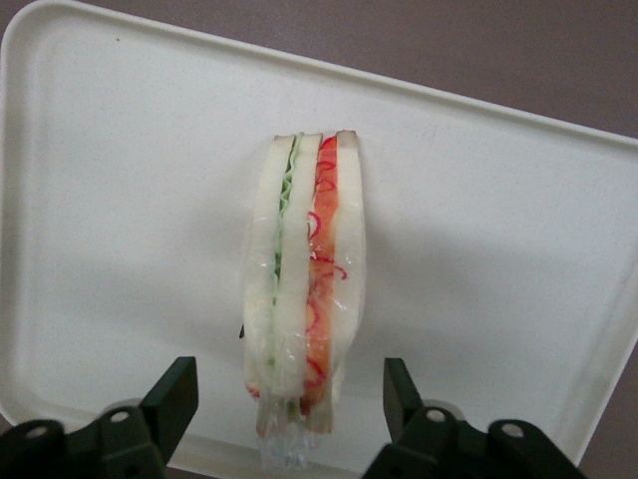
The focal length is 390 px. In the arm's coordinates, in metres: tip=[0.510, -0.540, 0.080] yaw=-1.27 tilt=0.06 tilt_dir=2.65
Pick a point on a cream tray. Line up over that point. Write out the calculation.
Cream tray: at (498, 230)
Where the gripper would land: (293, 368)
Gap right in the picture: about 0.113 m
Gap up in the picture: about 0.046 m
Picture right, in the arm's axes = (cos(yaw), sin(yaw)) = (cos(-1.27), sin(-1.27)) = (0.296, -0.955)
Picture up, in the arm's axes = (-sin(yaw), cos(yaw)) = (0.955, 0.296)
Move = gap right * picture right + gap up * picture up = 0.113 * (0.296, -0.955) + 0.046 * (0.955, 0.296) = (0.077, -0.094) m
Goal = tip + move = (0.510, -0.540) + (0.077, -0.094) = (0.587, -0.634) m
Length of the move = sqrt(0.077^2 + (-0.094)^2) = 0.122 m
Lined up already (within 0.02 m)? 0.122 >= 0.02, so no
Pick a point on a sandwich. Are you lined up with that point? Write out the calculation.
Sandwich: at (304, 289)
Where the gripper would land: (293, 368)
Gap right in the picture: about 0.006 m
Gap up in the picture: about 0.035 m
Picture right, in the arm's axes = (cos(yaw), sin(yaw)) = (cos(-1.27), sin(-1.27)) = (0.296, -0.955)
Picture up, in the arm's axes = (-sin(yaw), cos(yaw)) = (0.955, 0.296)
Move = gap right * picture right + gap up * picture up = 0.006 * (0.296, -0.955) + 0.035 * (0.955, 0.296) = (0.035, 0.005) m
Goal = tip + move = (0.510, -0.540) + (0.035, 0.005) = (0.545, -0.535) m
Length of the move = sqrt(0.035^2 + 0.005^2) = 0.035 m
Lined up (within 0.02 m)? 0.035 >= 0.02, so no
